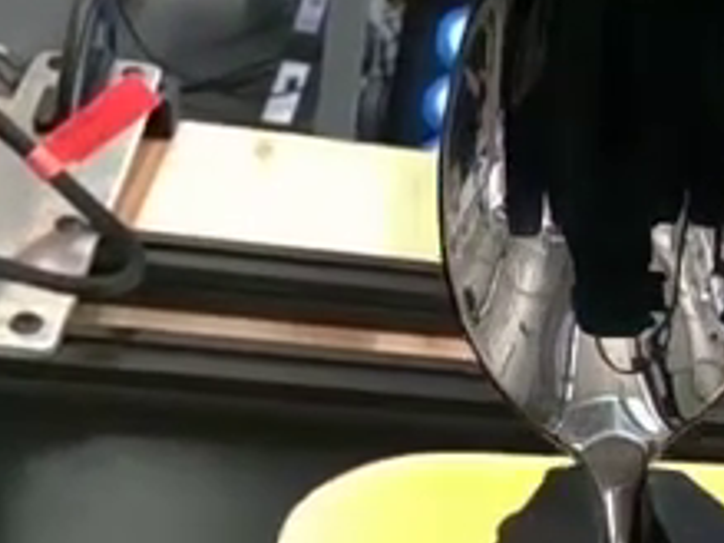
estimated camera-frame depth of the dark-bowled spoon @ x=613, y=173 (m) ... 0.106
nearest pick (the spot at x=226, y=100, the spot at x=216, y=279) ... spot at x=216, y=279
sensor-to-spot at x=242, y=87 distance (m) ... 1.899
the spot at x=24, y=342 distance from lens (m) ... 0.333
